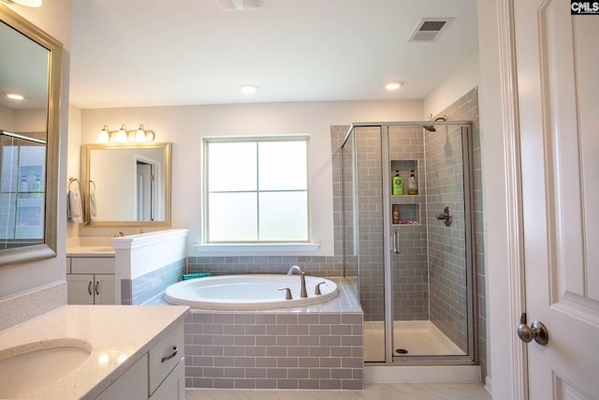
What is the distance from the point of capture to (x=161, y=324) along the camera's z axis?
1.08 meters

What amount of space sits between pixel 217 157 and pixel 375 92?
192 centimetres

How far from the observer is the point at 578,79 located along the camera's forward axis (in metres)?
0.77

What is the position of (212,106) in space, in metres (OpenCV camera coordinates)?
(-0.99, -1.07, 3.38)

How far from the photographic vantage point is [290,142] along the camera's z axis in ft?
11.3

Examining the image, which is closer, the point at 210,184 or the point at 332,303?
the point at 332,303

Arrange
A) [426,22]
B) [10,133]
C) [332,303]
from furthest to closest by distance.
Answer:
[332,303] > [426,22] > [10,133]

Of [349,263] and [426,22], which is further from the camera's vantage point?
[349,263]

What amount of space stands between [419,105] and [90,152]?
380 cm

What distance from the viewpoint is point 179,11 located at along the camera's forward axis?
1771 millimetres

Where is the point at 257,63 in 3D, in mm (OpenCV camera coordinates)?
(-342, -1121, 2412)

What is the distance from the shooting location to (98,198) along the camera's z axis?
3.37 m

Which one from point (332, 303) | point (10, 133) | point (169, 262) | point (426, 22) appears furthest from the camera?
point (169, 262)

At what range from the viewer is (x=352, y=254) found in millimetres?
3057

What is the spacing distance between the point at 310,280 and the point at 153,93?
252 cm

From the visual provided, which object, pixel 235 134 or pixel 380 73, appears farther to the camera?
pixel 235 134

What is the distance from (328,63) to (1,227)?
2.26m

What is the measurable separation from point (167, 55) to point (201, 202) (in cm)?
158

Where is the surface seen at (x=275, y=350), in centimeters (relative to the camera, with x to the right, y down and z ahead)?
(-18, 112, 219)

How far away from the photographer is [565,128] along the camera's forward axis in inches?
31.4

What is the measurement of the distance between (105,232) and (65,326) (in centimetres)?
266

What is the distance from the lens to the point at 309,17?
1.84m

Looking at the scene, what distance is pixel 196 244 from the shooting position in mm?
3318
